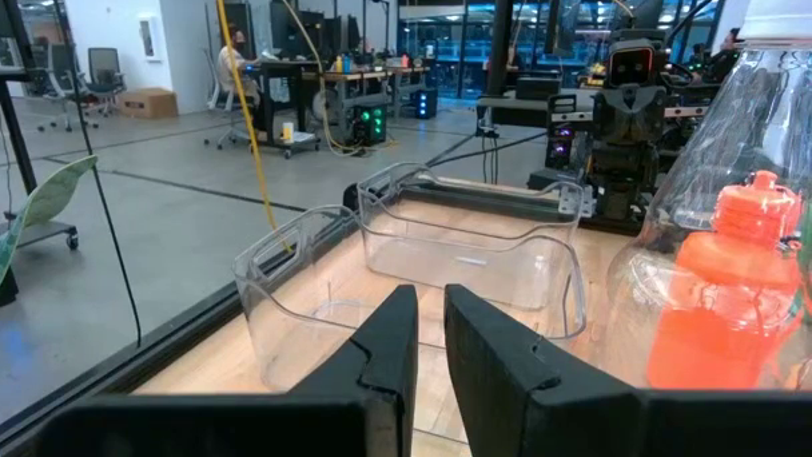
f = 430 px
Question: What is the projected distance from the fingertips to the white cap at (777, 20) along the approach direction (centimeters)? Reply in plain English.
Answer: In the gripper's forward direction, the gap from the tips to the white cap at (777, 20) measures 6.9 cm.

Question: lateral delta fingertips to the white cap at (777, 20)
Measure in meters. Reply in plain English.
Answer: The lateral move that lines the hand up with the white cap at (777, 20) is 0.126 m to the right.

